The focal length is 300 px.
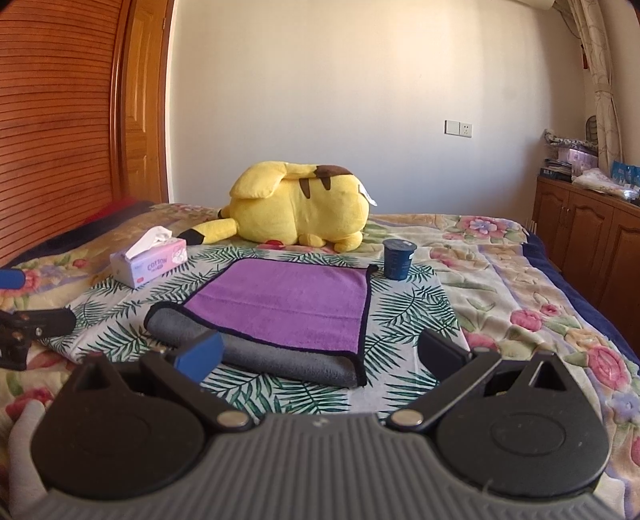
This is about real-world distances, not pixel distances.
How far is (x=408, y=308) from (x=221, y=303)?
0.987ft

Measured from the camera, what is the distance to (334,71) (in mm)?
1471

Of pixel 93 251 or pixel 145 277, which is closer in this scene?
pixel 145 277

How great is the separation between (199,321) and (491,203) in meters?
1.776

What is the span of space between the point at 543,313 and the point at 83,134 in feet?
4.475

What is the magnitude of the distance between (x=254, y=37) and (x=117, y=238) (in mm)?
1549

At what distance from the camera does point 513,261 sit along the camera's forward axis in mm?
724

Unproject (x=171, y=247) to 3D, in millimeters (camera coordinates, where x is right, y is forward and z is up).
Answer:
(-311, 555, 32)

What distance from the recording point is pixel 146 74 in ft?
4.570

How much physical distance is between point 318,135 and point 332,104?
20.9 centimetres

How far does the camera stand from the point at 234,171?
181.2 cm

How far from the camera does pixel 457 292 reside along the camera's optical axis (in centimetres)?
56.2

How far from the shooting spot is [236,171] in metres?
1.810

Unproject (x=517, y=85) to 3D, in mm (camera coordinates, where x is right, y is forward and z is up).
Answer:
(1194, 1272, 1083)

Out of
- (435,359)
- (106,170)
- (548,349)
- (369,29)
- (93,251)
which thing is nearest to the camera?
(435,359)

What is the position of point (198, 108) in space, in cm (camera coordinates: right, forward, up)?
(-83.3, 167.4, 104.1)

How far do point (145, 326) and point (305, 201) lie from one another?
20.54 inches

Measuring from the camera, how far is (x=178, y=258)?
580 millimetres

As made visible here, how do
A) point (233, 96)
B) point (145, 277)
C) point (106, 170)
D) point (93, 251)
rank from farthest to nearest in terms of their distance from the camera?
point (233, 96), point (106, 170), point (93, 251), point (145, 277)

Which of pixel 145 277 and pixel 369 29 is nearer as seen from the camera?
pixel 145 277

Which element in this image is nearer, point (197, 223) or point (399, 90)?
point (197, 223)

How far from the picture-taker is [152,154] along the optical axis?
166.4 centimetres

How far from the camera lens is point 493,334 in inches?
16.79
